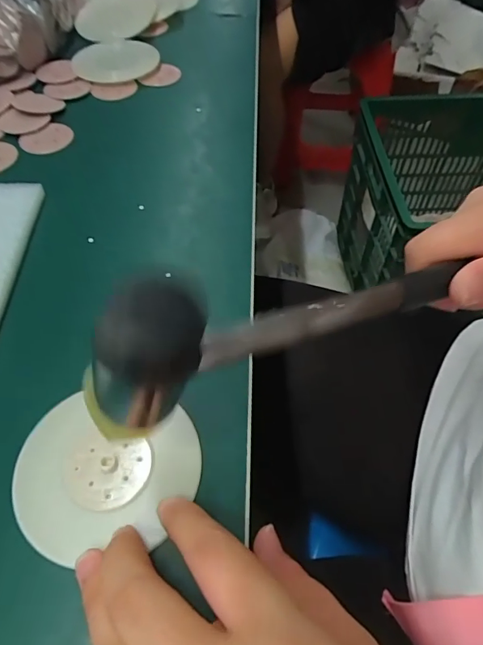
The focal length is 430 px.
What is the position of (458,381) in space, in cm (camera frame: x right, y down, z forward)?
(17.0, 4.6, 33.8)

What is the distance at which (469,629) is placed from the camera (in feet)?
0.782

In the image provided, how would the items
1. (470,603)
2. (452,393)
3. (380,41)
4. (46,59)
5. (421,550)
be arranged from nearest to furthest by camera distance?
(470,603) < (421,550) < (452,393) < (46,59) < (380,41)

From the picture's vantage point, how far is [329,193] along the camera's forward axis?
1426mm

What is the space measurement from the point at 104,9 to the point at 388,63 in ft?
2.973

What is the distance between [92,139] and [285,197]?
1107mm

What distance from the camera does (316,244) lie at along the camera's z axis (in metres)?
1.141

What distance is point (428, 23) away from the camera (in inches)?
57.87

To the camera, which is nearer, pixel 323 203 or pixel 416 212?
pixel 416 212

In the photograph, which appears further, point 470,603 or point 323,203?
point 323,203

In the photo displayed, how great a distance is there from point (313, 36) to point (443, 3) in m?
0.889

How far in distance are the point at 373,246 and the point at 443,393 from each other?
70.0 cm

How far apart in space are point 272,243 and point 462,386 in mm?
832

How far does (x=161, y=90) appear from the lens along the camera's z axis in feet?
1.369

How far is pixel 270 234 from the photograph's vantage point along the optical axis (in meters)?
1.131

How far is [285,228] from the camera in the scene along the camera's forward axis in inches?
44.91

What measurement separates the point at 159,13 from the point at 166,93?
0.549 feet

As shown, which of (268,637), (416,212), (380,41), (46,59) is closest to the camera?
(268,637)

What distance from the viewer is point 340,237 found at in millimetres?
1298

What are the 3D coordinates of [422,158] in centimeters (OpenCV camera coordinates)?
(47.9, -43.3, 114.3)

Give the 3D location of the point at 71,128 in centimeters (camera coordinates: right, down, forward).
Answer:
(-14.8, -16.9, 37.7)

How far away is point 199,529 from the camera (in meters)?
0.166

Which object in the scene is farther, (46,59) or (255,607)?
(46,59)
